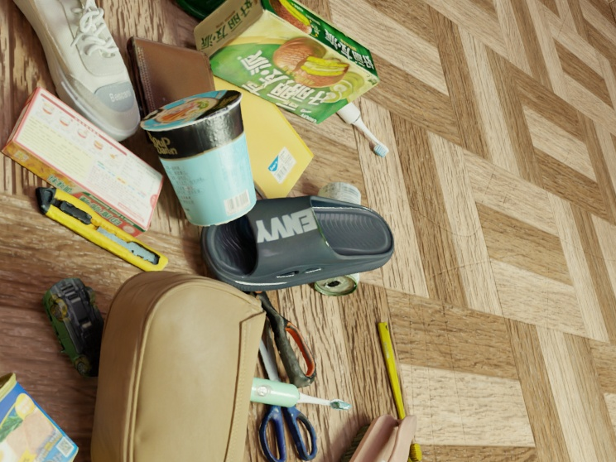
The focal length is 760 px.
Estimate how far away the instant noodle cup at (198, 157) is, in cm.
81.0
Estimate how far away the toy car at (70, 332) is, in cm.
67.7
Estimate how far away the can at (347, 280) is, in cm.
98.1
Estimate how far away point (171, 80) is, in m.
0.852
